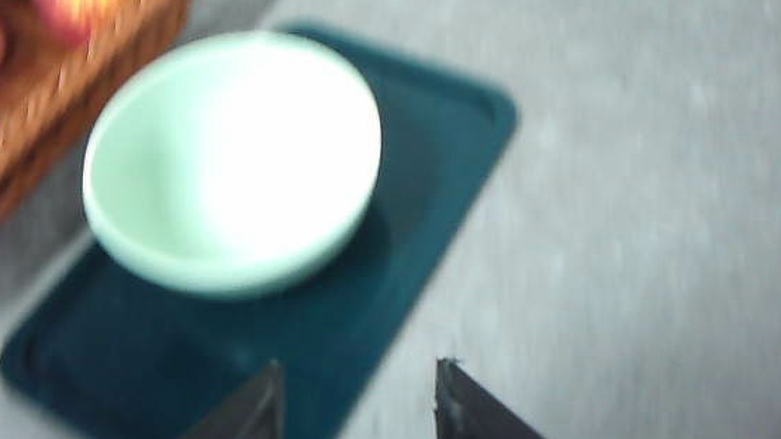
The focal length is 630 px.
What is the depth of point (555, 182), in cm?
33.1
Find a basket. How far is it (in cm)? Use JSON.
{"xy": [49, 92], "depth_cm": 30.9}
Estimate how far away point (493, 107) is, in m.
0.348
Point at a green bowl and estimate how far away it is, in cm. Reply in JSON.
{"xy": [230, 172], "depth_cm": 33.0}
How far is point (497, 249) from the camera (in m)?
0.315
